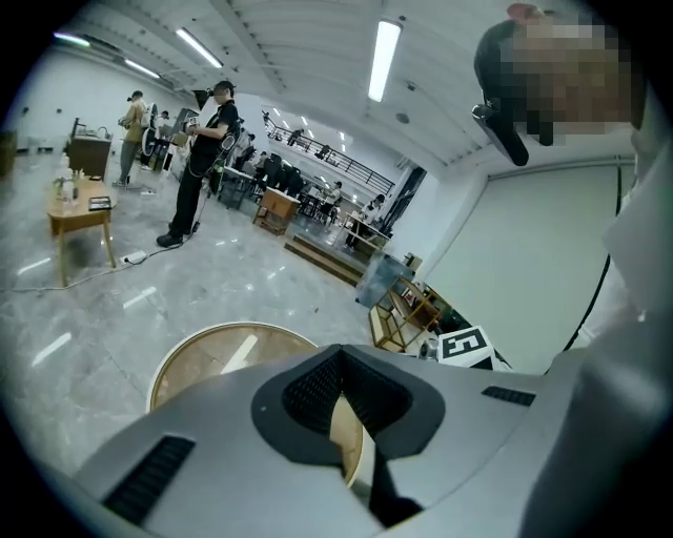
I need to know which of pixel [463, 286] and pixel [390, 286] is farther from the camera.
Options: pixel [390, 286] | pixel [463, 286]
Answer:
pixel [390, 286]
Could you estimate how far pixel [325, 239] is from the camera?
Options: 3.73 metres | 7.27 metres
Answer:
3.73 metres
Is pixel [241, 157] nearer the camera than pixel [408, 157], or is it the reverse?
Options: pixel [408, 157] | pixel [241, 157]
Answer:
pixel [408, 157]
Could you tell me how far apart pixel [241, 157] and pixel [325, 239] really are?
Options: 1.85 metres | 3.31 metres
Answer:
3.31 metres
For this image, determine the depth of pixel [365, 239].
Options: 7.55 metres | 3.82 metres
Answer:
3.82 metres
Along the viewing direction, how far away is pixel [366, 182]?
Options: 6.39 metres | 9.56 metres | 4.27 metres
Answer:
4.27 metres
What's the spatial distance between pixel [365, 239] and pixel [463, 286]?
Options: 5.56 metres | 2.64 metres
Answer:
2.64 metres
